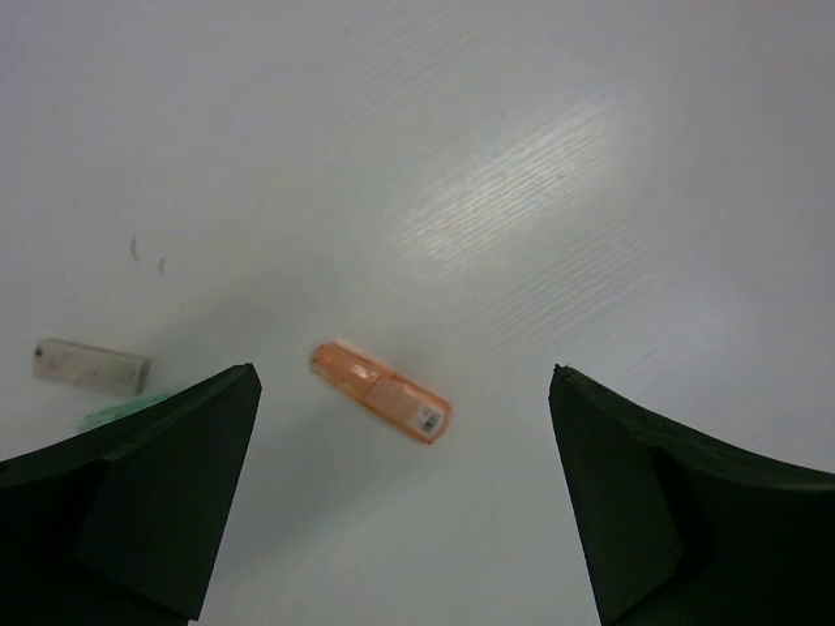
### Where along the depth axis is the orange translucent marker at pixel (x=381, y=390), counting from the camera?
Approximately 28.6 cm.

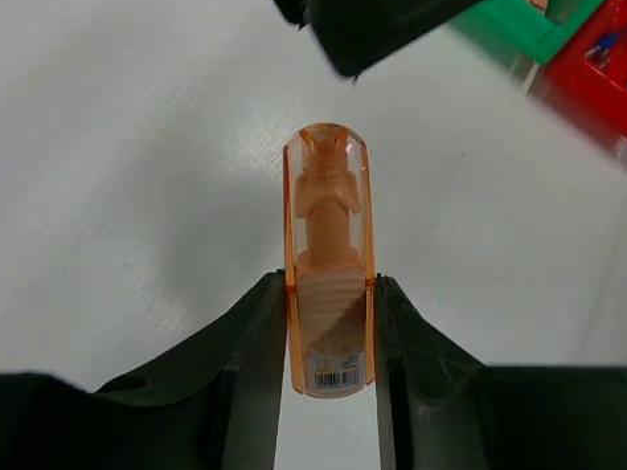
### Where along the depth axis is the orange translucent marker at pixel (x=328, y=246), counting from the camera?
Approximately 13.3 cm.

